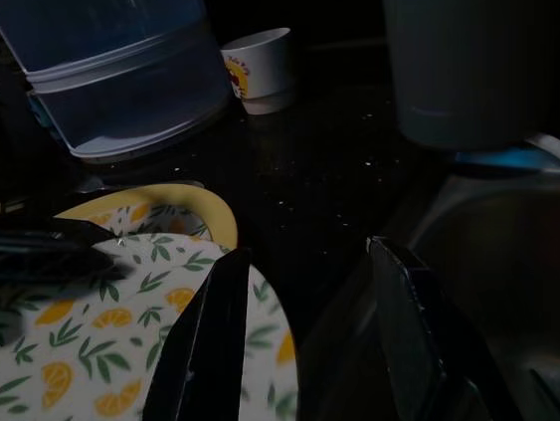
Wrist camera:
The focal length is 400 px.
[INFO] greater camera distance (the surface at [484, 146], the surface at [259, 407]): surface at [484, 146]
[INFO] greater camera distance (the surface at [198, 149], the surface at [118, 247]): surface at [198, 149]
[INFO] greater camera distance (the surface at [156, 405], the surface at [71, 79]): surface at [71, 79]
[INFO] range the surface at [204, 321] to the surface at [71, 79] (cm): 44.4
